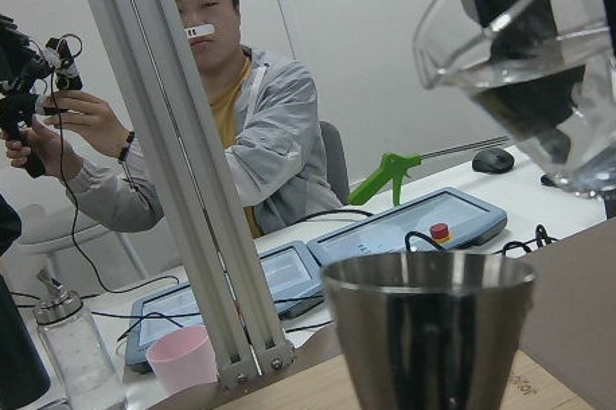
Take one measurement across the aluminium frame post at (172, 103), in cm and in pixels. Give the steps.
True size ≈ 6.0 cm
Opposite edges: (131, 118), (204, 93)
Size in pixels = √((204 − 131)² + (118 − 93)²) = 77 px
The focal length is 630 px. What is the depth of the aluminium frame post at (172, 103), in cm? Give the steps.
Distance from the camera = focal length × true size / size in pixels = 630 × 6.0 / 77 = 49.1 cm
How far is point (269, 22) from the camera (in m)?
2.45
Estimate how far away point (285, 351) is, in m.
0.58
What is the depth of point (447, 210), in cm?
108.8
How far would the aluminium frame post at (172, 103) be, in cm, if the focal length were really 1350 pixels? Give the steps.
Distance from the camera = focal length × true size / size in pixels = 1350 × 6.0 / 77 = 105.2 cm
